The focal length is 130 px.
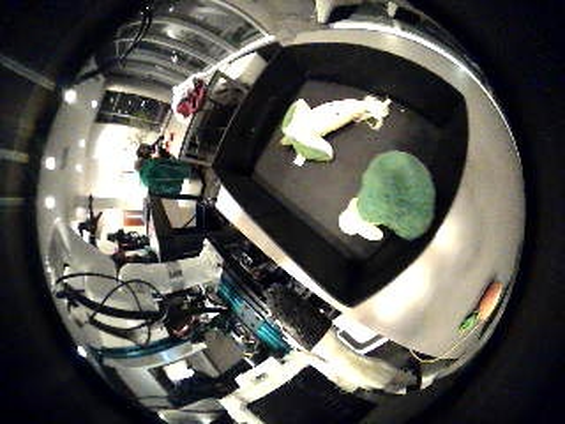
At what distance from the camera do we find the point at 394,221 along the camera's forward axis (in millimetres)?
117

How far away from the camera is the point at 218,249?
435 mm

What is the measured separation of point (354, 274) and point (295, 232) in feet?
0.445

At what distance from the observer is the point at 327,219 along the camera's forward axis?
0.914 ft

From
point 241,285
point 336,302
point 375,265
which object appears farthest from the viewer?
point 241,285

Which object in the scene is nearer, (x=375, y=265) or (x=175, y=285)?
(x=375, y=265)

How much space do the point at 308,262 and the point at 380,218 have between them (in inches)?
4.49

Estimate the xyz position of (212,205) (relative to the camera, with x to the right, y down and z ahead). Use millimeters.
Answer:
(-684, -34, 1263)

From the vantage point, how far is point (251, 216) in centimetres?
22.3

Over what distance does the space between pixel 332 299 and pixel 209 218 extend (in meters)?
1.319

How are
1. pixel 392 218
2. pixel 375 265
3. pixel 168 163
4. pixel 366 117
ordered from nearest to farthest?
pixel 392 218 → pixel 375 265 → pixel 366 117 → pixel 168 163

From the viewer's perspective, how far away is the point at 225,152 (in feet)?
1.007

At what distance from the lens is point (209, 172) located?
6.097 ft

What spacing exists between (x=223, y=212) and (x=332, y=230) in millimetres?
407

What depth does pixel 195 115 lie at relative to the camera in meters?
0.912

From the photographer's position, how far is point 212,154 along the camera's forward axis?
1.827 metres

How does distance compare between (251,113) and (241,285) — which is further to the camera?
(241,285)

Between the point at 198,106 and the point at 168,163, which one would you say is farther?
the point at 168,163

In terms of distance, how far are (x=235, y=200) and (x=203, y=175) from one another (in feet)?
7.027

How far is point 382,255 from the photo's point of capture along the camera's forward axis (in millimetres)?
181

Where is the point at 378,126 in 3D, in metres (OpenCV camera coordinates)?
(0.208, -0.175, 0.209)

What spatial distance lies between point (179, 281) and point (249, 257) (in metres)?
0.246

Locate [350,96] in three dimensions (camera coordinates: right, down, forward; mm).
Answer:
(174, -280, 238)
